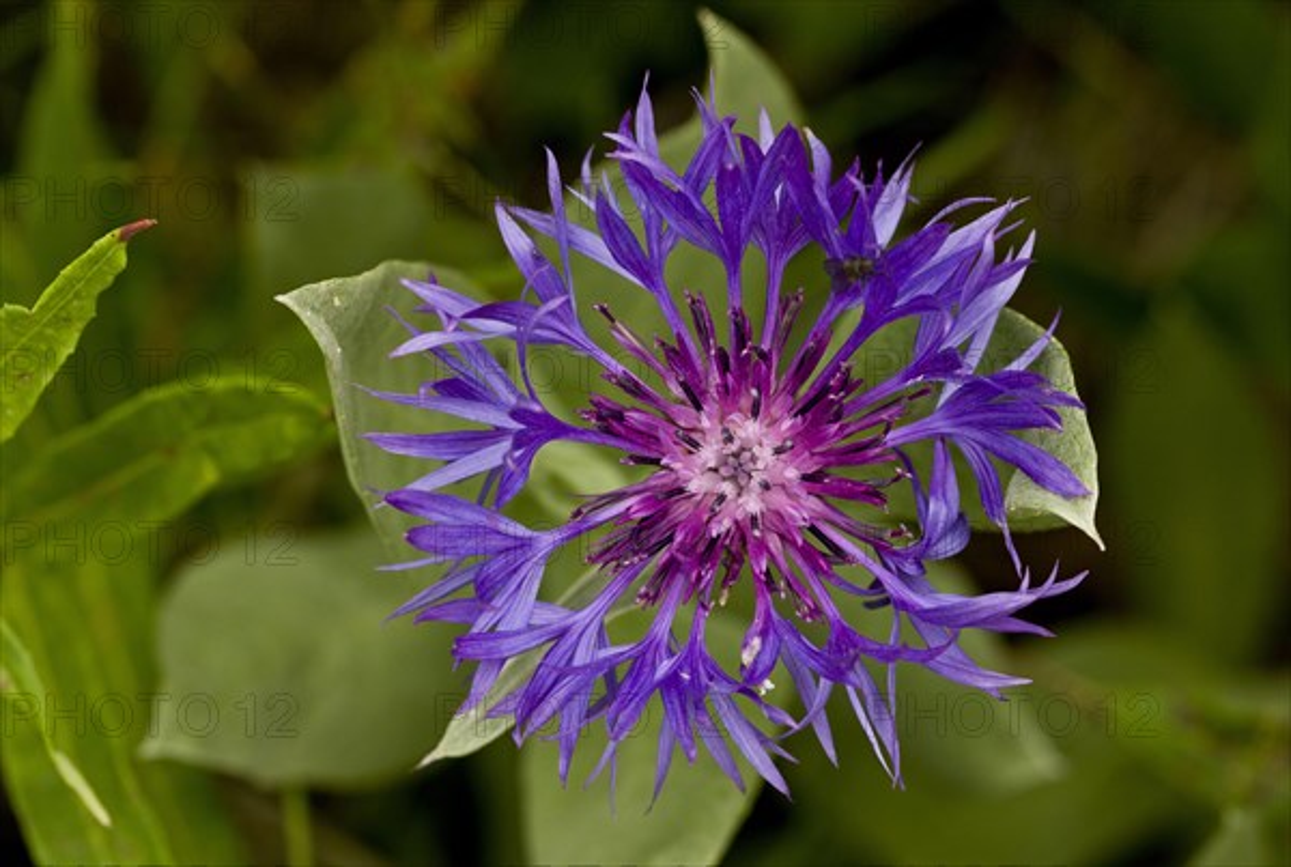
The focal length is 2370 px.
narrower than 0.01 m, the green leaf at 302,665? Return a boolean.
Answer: False
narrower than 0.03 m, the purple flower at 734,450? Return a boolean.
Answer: False
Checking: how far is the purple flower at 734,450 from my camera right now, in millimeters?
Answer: The depth is 200 mm.
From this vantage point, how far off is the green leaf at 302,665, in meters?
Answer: 0.249 m, roughly.
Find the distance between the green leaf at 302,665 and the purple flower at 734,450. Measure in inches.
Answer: Approximately 2.7 in.
